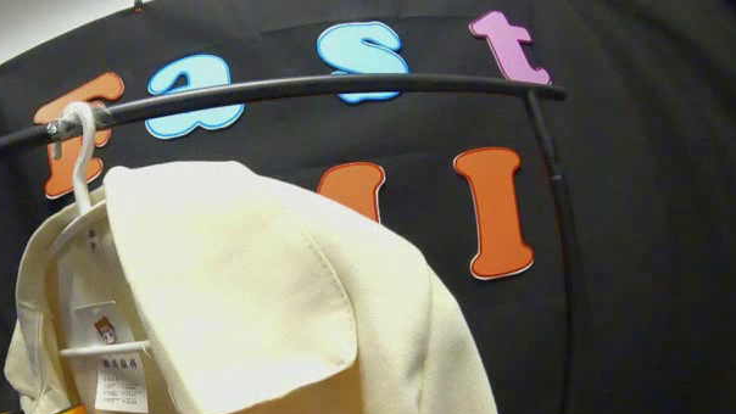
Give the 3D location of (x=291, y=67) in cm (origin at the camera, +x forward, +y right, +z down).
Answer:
(85.6, -15.3, -37.6)

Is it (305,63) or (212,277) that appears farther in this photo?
(305,63)

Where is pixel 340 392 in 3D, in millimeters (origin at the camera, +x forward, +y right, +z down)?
(137, -7, 82)

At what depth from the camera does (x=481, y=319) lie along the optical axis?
800 millimetres

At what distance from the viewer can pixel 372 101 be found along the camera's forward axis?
855 mm

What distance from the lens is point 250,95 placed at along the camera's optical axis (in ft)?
0.90

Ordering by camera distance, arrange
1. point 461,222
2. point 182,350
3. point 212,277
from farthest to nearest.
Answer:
point 461,222, point 212,277, point 182,350

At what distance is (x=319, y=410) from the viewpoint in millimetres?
132

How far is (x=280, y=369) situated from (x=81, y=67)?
1118 millimetres

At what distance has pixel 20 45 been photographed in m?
0.75

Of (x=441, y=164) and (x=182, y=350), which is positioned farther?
(x=441, y=164)

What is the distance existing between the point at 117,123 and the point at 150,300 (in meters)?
0.20

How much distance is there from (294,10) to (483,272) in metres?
0.84

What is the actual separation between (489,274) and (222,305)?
77.1cm

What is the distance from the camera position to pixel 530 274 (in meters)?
0.83

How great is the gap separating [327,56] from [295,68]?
8.3 cm

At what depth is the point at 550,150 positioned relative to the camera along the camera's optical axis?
372mm

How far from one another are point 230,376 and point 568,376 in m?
0.39

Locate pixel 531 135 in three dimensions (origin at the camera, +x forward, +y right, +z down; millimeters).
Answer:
(884, 409, -206)

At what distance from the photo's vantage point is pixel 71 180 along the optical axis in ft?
2.46

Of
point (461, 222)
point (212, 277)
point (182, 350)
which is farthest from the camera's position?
point (461, 222)

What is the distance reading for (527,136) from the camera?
0.88 meters
